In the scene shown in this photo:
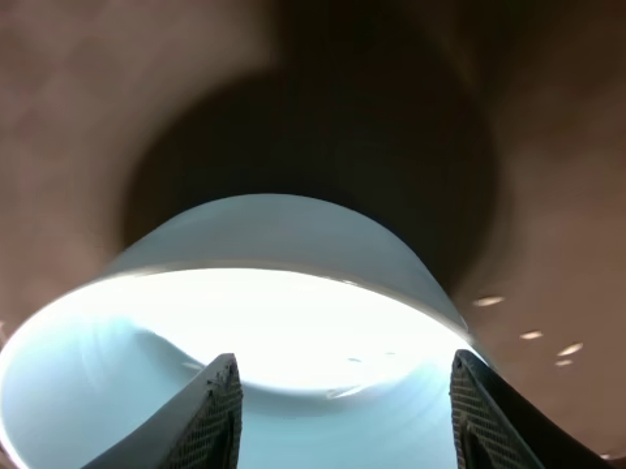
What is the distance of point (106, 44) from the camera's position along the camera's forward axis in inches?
4.02

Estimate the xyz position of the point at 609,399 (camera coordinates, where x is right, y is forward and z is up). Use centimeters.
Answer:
(12.4, 16.5, -6.9)

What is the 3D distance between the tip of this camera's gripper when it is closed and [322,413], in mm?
83

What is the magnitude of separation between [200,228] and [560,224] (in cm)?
10.3

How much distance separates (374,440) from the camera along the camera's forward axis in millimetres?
157

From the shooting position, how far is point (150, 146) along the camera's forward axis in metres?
0.116

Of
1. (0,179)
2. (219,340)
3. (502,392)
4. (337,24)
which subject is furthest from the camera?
(219,340)

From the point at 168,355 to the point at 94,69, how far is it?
0.095 meters

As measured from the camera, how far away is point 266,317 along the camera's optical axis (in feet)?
0.470

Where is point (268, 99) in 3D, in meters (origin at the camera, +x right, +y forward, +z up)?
(-0.011, 0.106, 0.034)

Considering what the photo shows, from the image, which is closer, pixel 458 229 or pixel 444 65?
pixel 444 65

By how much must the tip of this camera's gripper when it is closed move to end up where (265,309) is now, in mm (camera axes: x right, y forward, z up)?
(-23, 46, 10)

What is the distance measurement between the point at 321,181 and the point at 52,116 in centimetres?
7.0

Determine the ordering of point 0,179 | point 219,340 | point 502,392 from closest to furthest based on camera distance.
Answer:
point 502,392 < point 0,179 < point 219,340

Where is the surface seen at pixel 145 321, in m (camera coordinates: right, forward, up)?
(-0.056, 0.147, -0.029)

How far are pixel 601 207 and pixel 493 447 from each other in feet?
0.282

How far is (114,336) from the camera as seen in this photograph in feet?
0.457

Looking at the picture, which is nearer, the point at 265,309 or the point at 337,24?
the point at 337,24

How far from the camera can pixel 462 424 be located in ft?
0.269

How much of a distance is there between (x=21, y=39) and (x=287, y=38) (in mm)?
61

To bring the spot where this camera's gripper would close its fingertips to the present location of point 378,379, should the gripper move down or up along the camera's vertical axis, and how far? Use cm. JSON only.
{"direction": "down", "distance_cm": 2.1}

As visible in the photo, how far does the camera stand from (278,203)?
0.383ft

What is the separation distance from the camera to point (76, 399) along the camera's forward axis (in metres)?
0.129

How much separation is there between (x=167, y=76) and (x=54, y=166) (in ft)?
0.142

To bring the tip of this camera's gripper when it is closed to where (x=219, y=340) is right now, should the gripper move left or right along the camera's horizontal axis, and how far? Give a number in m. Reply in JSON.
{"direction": "left", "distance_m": 0.040}

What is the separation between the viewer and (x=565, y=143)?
10.7 centimetres
